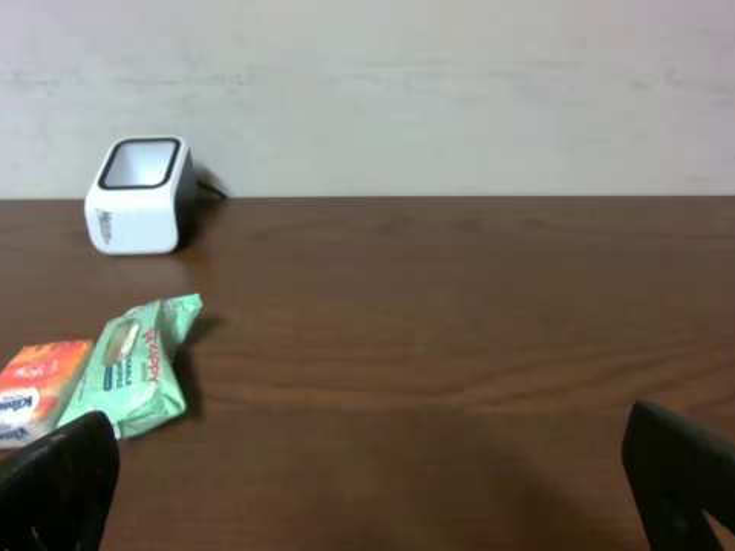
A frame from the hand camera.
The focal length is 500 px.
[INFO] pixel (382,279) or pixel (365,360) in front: Pixel (365,360)
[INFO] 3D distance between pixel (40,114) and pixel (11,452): 433 millimetres
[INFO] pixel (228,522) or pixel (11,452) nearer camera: Pixel (228,522)
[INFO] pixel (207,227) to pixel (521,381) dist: 374 millimetres
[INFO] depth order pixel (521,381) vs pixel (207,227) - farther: Pixel (207,227)
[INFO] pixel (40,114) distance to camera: 562 millimetres
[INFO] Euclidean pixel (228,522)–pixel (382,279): 243 millimetres
